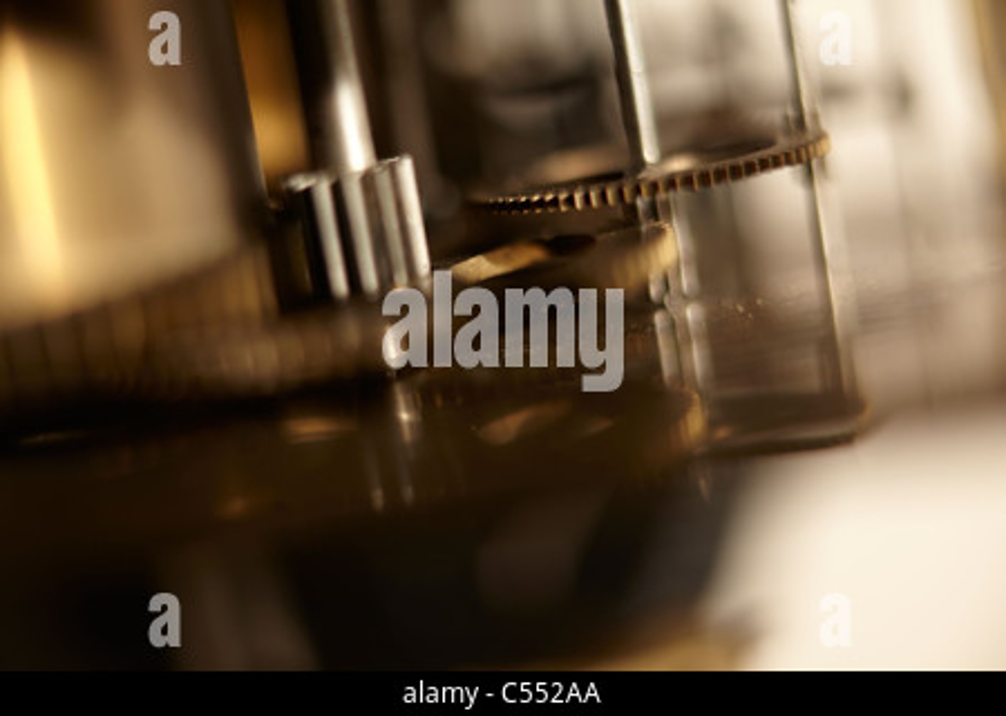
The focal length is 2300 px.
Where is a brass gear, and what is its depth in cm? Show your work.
Location: (665, 177)
Edge pixels: (477, 204), (826, 133)
Size in pixels = √((826 − 477)² + (204 − 133)²) = 356 px
True size ≈ 1.9 cm
Depth = focal length × true size / size in pixels = 2300 × 1.9 / 356 = 12.3 cm
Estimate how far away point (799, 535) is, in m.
0.092
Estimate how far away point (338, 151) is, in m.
0.126
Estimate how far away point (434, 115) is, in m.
0.156
